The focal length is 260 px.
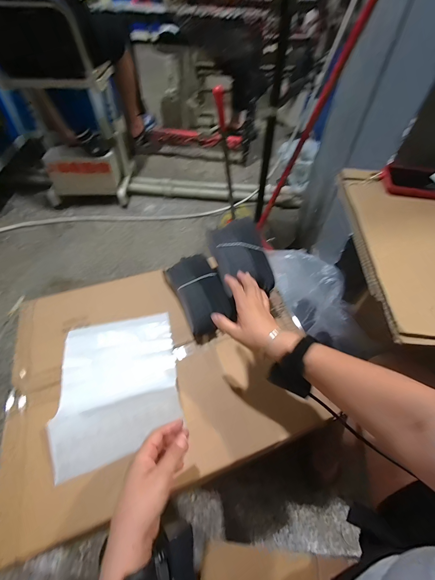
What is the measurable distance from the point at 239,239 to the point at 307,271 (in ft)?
1.22

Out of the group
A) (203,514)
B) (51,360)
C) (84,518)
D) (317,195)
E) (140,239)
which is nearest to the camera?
(84,518)

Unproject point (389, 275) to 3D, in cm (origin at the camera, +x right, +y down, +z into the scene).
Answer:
(39.9, -3.4, 59.4)

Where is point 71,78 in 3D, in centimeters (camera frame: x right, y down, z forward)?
(-71.1, -102.9, 124.9)

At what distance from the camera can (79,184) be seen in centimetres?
140.6

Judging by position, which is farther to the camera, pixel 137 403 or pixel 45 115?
pixel 45 115

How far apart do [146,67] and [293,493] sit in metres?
2.61

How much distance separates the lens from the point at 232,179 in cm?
189.0

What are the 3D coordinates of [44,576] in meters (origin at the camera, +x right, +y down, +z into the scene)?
(-0.383, 0.636, 0.569)

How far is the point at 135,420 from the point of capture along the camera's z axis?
0.45 metres

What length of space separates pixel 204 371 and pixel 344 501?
523mm

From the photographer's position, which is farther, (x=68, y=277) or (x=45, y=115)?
(x=45, y=115)

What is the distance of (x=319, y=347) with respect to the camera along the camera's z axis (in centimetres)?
36.3

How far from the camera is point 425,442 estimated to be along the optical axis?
0.831 ft

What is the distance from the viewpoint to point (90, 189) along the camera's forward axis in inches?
55.93

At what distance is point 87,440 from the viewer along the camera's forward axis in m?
0.42

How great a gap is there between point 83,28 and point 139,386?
1.49 metres

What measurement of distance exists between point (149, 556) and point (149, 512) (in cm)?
3.5

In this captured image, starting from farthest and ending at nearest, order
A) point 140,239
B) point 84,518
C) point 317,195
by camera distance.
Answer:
point 140,239 > point 317,195 > point 84,518

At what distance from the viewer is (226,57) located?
191.0cm

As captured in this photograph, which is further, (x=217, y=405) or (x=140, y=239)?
(x=140, y=239)

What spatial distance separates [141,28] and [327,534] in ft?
8.79

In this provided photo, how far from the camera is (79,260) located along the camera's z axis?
1.23 meters
